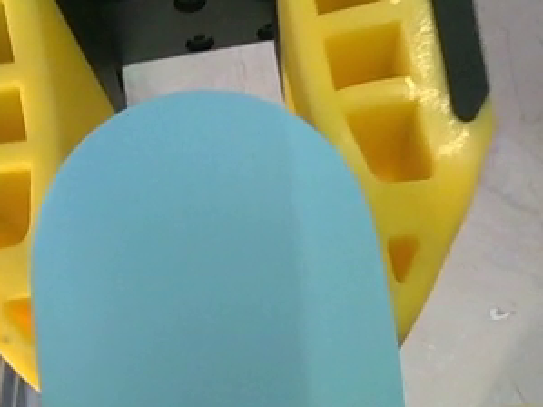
Question: Distance to the point at <500, 226> exceeds distance to the point at <149, 375> by how much, in cm? Leave out the unit.
Answer: 27.3

Question: Which sits in front relative to the camera, the point at <75, 88> or the point at <320, 338>?
Answer: point at <320, 338>

Question: Determine the distance from the point at <500, 226> to the point at <128, 188>. In cm, please. Leave out the unit.
Answer: 30.0

Question: Distance of the point at <449, 53> from the lens, in cm? Leave out the unit.
Answer: 9.4

Question: What is the depth value of the point at <338, 129>, in cm? Leave out the unit.
Answer: 9.5

Question: Give me the depth of the point at <128, 188>. In cm, please. Leave out the unit.
Answer: 8.1

